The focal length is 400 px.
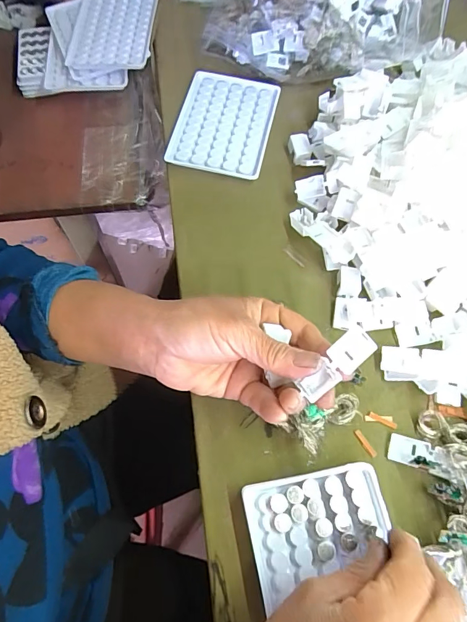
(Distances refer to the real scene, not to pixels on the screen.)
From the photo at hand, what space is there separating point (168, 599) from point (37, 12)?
0.75 metres

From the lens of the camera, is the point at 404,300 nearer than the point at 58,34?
Yes

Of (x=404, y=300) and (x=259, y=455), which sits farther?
(x=404, y=300)

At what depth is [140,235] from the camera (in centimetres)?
115.3

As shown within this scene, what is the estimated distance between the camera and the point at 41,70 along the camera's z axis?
1.521 feet

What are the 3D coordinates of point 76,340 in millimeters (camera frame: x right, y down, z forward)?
(-120, 22, 299)

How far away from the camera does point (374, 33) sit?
0.44 m

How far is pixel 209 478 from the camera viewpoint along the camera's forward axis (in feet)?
0.96

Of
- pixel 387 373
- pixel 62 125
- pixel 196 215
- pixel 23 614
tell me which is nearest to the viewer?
pixel 23 614

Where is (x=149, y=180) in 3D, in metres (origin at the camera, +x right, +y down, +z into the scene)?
(-0.095, -0.146, 0.443)

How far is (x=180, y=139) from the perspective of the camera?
401 millimetres

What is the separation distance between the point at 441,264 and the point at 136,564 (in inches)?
18.75

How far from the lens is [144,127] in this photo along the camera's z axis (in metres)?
0.46

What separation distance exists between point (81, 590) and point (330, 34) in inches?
22.12

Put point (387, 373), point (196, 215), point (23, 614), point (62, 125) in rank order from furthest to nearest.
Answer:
1. point (62, 125)
2. point (196, 215)
3. point (387, 373)
4. point (23, 614)

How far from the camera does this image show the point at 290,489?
27.6cm

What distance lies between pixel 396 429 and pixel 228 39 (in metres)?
0.41

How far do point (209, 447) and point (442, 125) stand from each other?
323 mm

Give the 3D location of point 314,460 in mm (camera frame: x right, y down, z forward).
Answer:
(60, 112, 302)

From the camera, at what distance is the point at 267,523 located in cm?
27.1

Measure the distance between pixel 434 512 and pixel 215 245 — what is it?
0.27m

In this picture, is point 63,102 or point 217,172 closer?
point 217,172

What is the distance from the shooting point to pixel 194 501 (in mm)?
949
